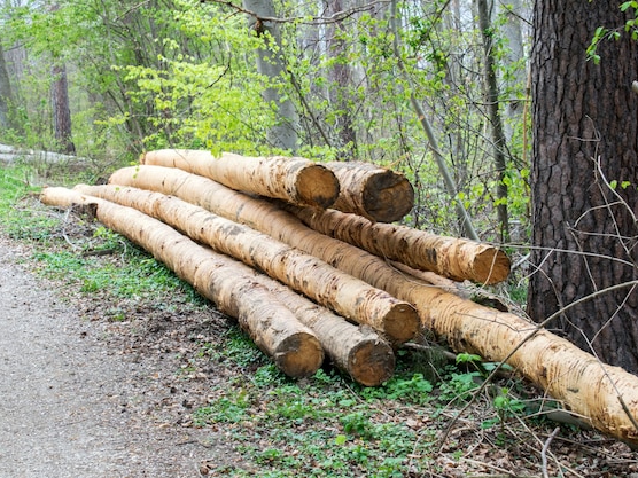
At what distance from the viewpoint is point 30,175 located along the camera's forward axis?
16.6m

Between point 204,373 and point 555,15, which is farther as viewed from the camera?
point 204,373

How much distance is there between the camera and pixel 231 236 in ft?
25.8

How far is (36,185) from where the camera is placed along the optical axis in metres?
15.7

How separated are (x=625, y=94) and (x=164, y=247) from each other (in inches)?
235

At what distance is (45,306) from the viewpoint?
25.4 ft

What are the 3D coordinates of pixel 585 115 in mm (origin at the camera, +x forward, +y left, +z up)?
(4987, -2024, 940)

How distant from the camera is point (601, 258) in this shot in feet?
16.4

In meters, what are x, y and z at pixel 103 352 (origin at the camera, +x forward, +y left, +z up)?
(6.47, 2.13, -1.12)

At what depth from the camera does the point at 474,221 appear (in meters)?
10.3

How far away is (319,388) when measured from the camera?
5.64 meters

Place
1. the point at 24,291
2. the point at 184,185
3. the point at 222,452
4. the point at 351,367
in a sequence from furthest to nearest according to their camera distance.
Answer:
the point at 184,185, the point at 24,291, the point at 351,367, the point at 222,452

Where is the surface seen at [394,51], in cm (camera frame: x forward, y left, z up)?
(806, -92, 231)

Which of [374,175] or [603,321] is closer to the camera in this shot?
[603,321]

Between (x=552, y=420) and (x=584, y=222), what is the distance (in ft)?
4.92

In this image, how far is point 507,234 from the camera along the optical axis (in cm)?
803

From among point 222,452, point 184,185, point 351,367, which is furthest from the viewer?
point 184,185

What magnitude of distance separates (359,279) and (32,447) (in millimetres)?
3292

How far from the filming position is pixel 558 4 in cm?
506

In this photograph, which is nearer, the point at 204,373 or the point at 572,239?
the point at 572,239

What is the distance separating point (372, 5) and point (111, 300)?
4571 mm

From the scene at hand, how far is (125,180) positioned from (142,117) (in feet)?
15.3

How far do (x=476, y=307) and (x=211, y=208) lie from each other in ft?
14.5
